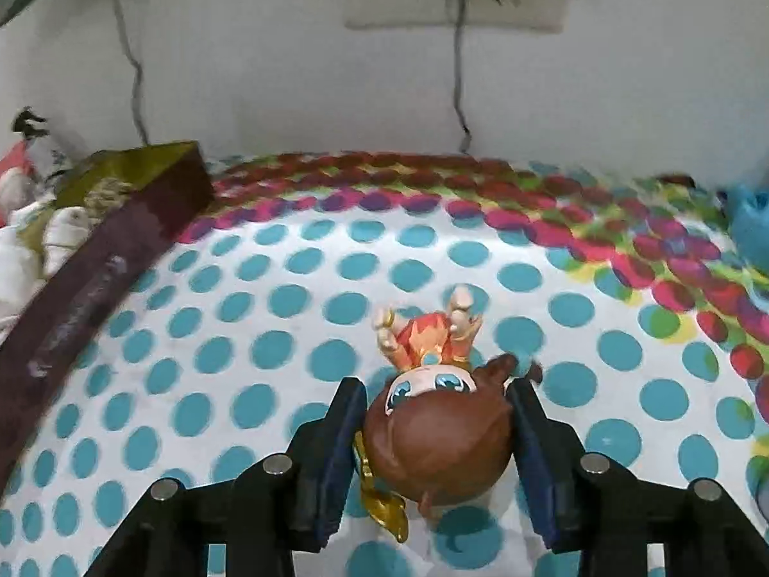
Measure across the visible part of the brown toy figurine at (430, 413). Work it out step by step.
Real span: about 3.8 cm
Edge pixels: (369, 406), (511, 424)
Span in pixels = sqrt((511 - 369)^2 + (424 - 406)^2) = 143 px
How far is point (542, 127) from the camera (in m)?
0.297
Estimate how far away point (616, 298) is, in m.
0.197
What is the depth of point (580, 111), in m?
0.281
